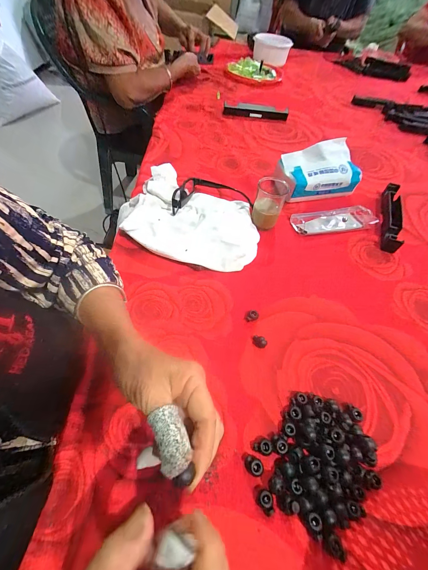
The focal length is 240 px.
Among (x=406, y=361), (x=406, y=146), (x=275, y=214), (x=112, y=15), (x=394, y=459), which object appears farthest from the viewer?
(x=406, y=146)

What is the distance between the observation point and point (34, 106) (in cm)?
154.6

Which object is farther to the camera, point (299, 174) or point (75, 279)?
point (299, 174)

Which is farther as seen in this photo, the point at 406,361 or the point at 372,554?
the point at 406,361

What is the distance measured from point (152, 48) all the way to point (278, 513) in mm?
1085

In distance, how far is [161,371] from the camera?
0.670 feet

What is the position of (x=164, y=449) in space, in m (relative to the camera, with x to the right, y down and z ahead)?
(-0.035, 0.117, 0.169)

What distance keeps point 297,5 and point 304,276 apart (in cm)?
147.7

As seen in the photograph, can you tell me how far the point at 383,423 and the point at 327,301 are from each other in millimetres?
165

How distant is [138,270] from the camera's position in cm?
37.5

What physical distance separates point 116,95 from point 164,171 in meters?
0.471

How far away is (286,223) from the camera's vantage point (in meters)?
0.460

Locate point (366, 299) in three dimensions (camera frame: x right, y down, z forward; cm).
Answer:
(23.8, 2.2, 37.0)

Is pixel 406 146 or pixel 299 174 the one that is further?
pixel 406 146

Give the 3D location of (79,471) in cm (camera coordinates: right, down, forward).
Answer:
(-13.1, 18.1, 23.0)

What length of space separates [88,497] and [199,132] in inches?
29.58

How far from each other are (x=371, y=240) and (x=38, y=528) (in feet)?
1.902

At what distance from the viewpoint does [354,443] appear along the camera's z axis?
0.252m

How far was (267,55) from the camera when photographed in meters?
0.934

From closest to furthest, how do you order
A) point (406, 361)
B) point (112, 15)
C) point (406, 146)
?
1. point (406, 361)
2. point (112, 15)
3. point (406, 146)

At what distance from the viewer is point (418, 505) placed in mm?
234

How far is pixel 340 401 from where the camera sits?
28.7cm

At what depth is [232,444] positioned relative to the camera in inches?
10.11
